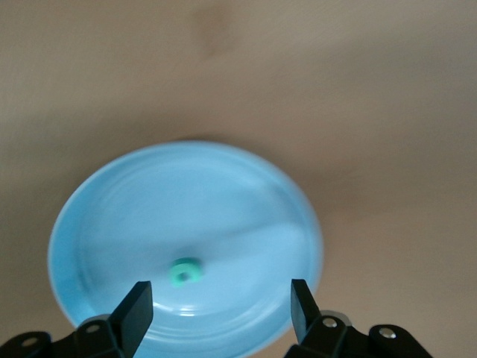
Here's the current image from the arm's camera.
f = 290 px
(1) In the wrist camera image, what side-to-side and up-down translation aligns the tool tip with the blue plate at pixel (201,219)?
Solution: Left by 2.0 centimetres; up by 2.8 centimetres.
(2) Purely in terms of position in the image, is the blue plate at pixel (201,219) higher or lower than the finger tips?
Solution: Higher.
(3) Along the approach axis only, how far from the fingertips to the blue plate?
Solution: Approx. 6.4 centimetres.
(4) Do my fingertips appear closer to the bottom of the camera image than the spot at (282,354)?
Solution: No.
